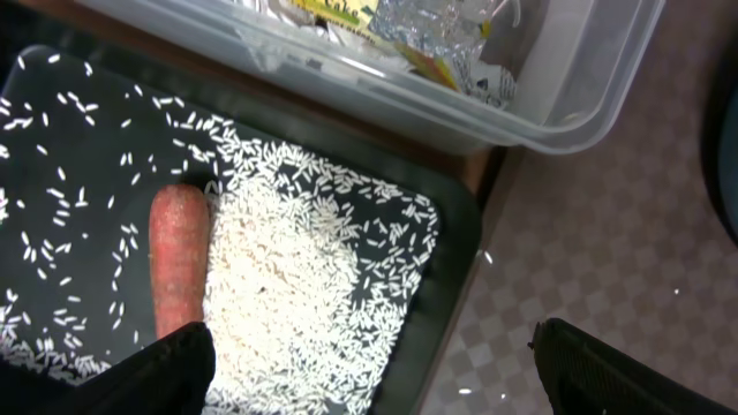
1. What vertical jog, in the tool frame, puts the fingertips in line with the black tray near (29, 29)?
71 mm up.
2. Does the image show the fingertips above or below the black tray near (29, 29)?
Below.
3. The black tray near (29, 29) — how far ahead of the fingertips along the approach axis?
Roughly 147 mm.
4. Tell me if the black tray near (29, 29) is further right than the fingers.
No
